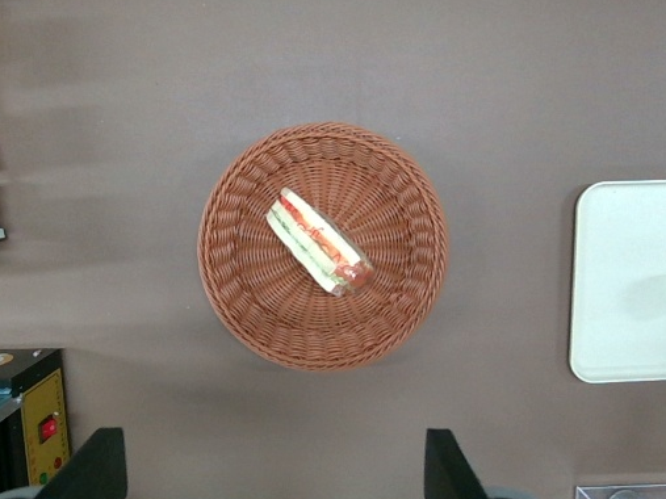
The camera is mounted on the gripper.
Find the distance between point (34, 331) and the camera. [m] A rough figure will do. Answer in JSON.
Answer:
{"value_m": 0.62}
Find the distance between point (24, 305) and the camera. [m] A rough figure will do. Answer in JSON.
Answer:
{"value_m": 0.62}
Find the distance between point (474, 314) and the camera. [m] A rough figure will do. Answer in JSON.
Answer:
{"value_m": 0.64}
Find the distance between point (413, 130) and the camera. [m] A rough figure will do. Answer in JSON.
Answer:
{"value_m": 0.62}
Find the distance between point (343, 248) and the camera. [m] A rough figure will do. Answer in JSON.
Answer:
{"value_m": 0.55}
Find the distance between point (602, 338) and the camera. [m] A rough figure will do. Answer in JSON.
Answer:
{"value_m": 0.65}
